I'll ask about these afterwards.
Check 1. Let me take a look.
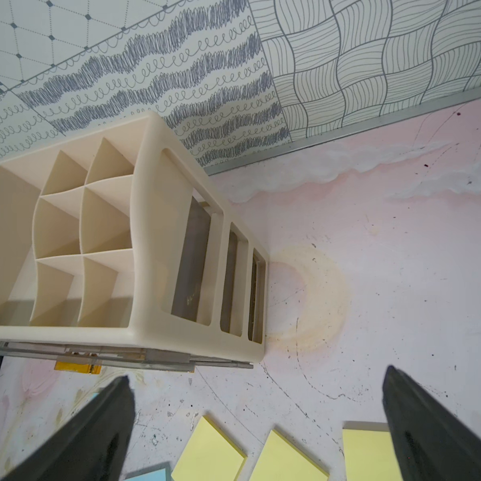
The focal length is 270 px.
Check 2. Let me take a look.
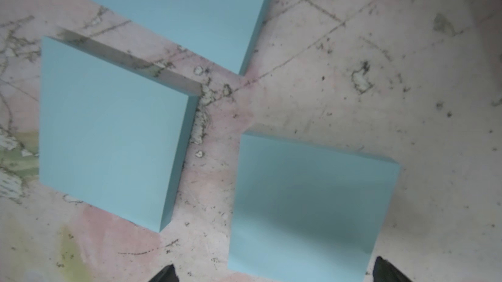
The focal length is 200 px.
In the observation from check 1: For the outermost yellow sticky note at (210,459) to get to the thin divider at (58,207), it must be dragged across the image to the left.
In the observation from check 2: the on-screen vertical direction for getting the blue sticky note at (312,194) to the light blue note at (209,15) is up
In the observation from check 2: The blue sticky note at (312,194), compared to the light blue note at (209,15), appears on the right side in the image.
